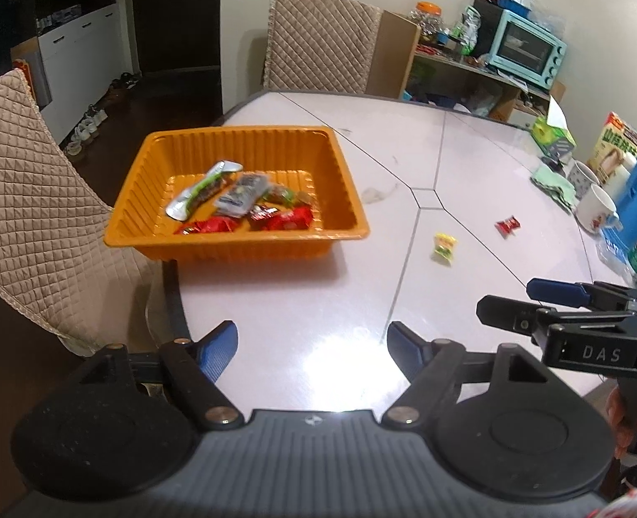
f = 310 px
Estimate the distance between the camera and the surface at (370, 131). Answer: Roughly 56.2 cm.
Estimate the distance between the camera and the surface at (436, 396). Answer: Roughly 6.8 cm.
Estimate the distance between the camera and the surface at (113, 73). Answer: Roughly 195.2 cm.
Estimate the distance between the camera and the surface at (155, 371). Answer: Roughly 8.5 cm.
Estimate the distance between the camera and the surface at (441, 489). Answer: Roughly 3.8 cm.
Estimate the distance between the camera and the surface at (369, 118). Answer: Roughly 60.1 cm.
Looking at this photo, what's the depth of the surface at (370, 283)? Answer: Roughly 35.3 cm.
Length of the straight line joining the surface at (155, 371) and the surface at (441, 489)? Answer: Roughly 8.6 cm.
